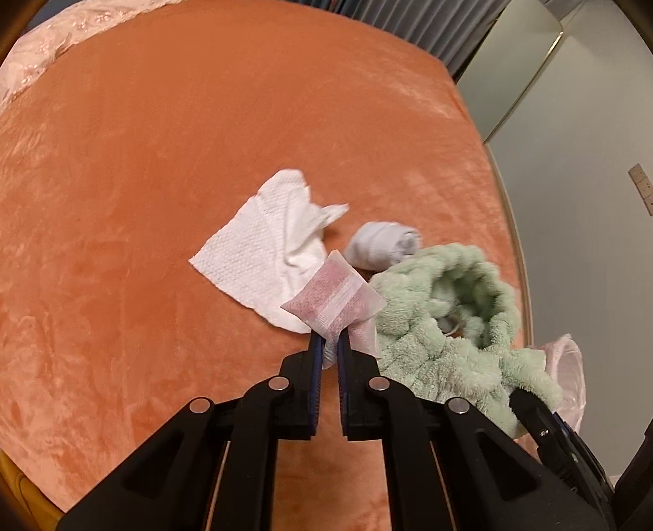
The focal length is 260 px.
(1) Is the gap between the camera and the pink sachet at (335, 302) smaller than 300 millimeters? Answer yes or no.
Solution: Yes.
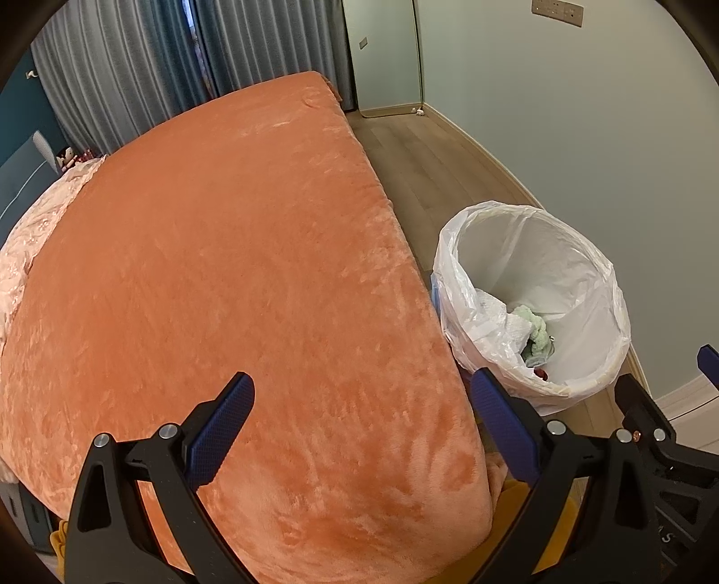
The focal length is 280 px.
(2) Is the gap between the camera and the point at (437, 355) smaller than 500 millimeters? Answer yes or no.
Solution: Yes.
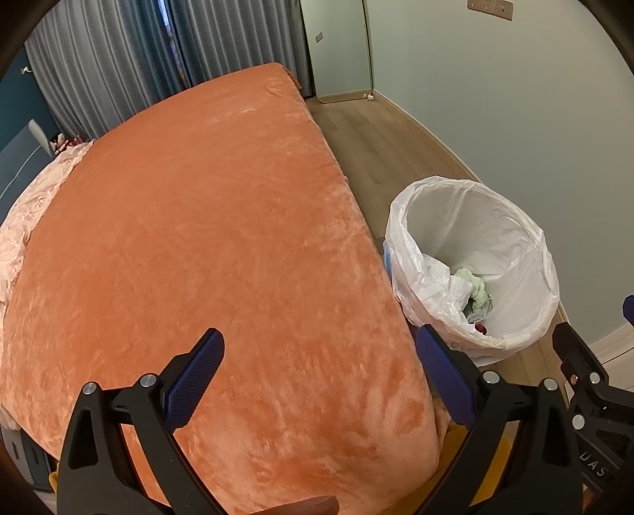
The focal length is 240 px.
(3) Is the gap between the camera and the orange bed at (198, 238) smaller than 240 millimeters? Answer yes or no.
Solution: No.
